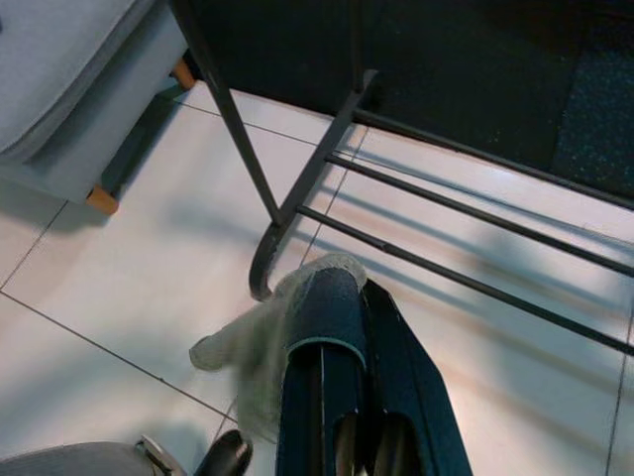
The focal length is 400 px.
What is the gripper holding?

A pale, greyish cloth-like item

camera to the spot at pixel [284, 421] distance pls
In centimeters, please. Reply in plain English.

Estimated at 6.4 centimetres.

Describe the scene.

A dark gripper reaches down over a light tiled floor with a pale, soft item at its tip. A dark metal rack frame stands ahead of it, and part of a grey upholstered seat with short wooden legs is at the upper left. A dark surface fills the upper right.

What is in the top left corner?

A grey upholstered seat

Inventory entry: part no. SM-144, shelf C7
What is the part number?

SM-144

Looking at this photo, what's the depth of the dark metal clothes rack at [297, 198]? In centimeters, please. Reply in plain English.

Around 64.0 centimetres.

